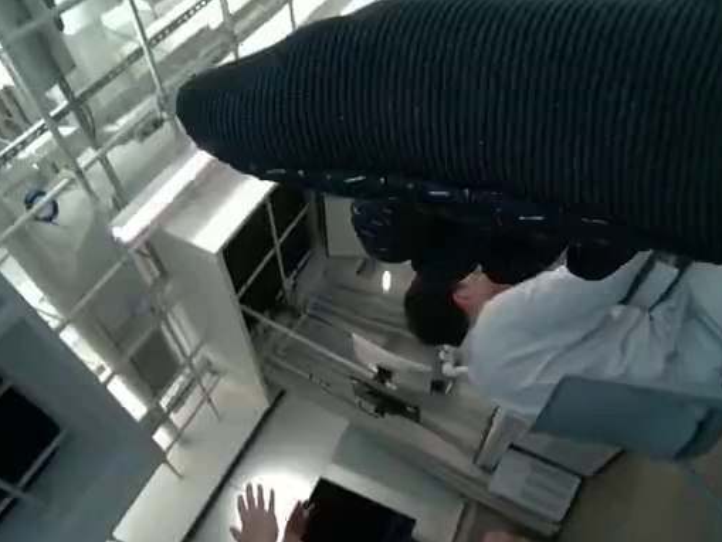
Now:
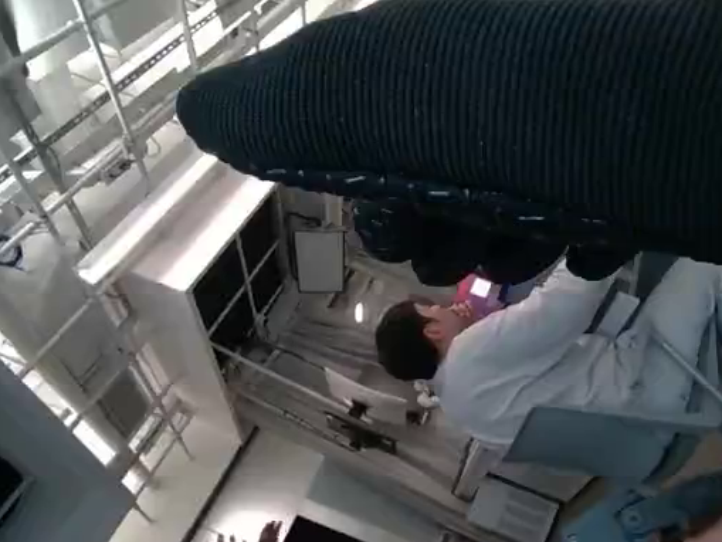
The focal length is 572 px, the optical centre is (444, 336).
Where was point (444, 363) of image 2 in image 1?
[473, 330]
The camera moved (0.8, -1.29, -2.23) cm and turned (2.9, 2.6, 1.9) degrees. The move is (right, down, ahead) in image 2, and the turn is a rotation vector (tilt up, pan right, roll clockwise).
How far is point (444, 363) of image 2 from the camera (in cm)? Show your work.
Same point in image 1: (473, 330)
Lens distortion: small
With the camera's turn undone = (473, 330) rotated by (-2.9, -2.6, -1.9) degrees = (447, 358)
Shift in y = 358 - 363 = -5 px, too small to triangulate
Depth by eye ~ 122.7 cm
